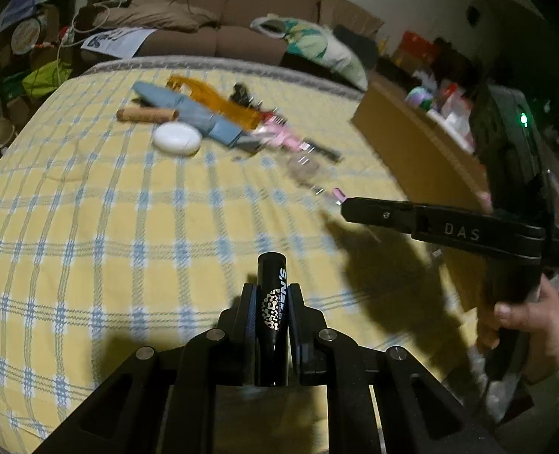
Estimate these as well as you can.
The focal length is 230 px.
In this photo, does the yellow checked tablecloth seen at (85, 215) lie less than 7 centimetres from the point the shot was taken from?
nope
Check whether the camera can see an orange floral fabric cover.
nope
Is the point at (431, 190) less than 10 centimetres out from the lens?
nope
